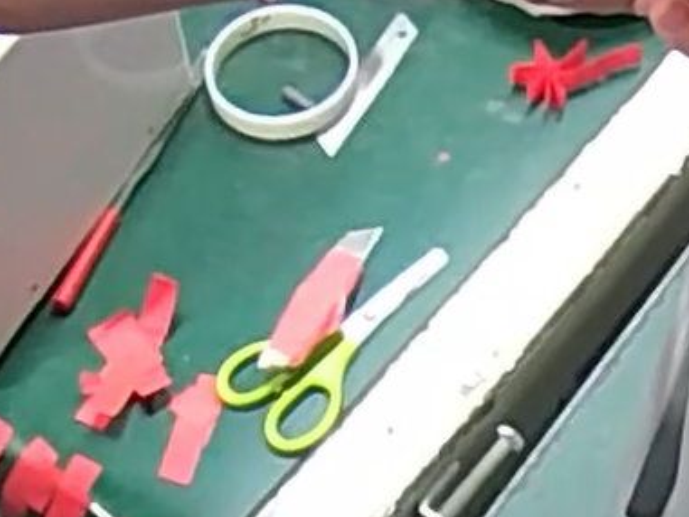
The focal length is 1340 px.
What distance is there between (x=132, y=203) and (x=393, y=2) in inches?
7.78

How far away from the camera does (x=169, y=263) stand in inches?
26.39

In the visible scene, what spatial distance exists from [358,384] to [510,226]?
0.378 ft

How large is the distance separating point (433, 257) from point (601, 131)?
11.4 centimetres

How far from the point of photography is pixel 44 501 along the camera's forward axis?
2.035 ft

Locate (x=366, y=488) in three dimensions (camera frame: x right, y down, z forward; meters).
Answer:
(0.010, 0.102, 0.595)

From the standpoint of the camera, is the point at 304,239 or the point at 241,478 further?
the point at 304,239

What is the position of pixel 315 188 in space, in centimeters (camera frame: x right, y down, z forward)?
(-1.5, -3.6, 70.0)

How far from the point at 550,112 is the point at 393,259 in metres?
0.124

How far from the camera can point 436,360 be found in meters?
0.630

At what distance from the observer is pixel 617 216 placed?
67.2 centimetres

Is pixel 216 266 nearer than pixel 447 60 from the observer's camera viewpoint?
Yes

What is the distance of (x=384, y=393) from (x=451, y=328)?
4.8 centimetres

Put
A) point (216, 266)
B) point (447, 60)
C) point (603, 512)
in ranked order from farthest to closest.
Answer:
point (447, 60) → point (216, 266) → point (603, 512)

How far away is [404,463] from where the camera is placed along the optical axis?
0.602 m

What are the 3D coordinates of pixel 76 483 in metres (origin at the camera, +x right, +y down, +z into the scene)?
(-0.122, 0.103, 0.617)

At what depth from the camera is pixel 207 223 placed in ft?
2.241

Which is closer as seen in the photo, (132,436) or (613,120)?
(132,436)

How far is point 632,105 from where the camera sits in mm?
703

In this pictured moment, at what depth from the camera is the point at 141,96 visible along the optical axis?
73.5 centimetres

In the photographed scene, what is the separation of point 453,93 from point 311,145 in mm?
82

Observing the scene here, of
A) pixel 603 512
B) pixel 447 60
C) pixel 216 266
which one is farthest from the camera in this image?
pixel 447 60

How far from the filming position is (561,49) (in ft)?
2.429
